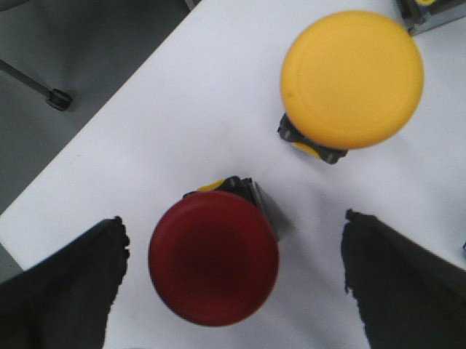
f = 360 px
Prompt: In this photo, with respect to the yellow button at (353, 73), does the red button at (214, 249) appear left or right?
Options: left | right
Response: left

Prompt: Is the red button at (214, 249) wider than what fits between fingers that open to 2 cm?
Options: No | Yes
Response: Yes

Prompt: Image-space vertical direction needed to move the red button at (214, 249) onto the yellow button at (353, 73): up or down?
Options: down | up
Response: up

